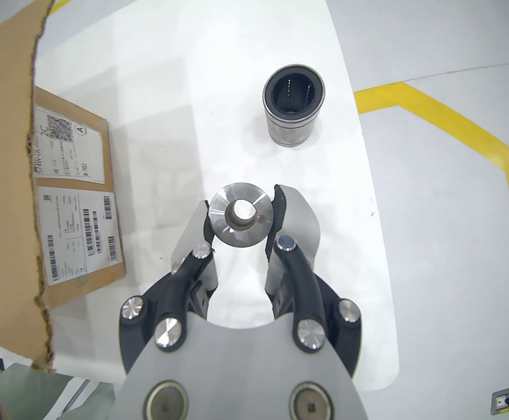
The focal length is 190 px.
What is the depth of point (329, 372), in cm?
5.0
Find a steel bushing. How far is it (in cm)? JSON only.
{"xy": [256, 200], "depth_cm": 10.7}
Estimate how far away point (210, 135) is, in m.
0.242
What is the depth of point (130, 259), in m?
0.266
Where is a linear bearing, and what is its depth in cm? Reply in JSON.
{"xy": [294, 119], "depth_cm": 15.2}
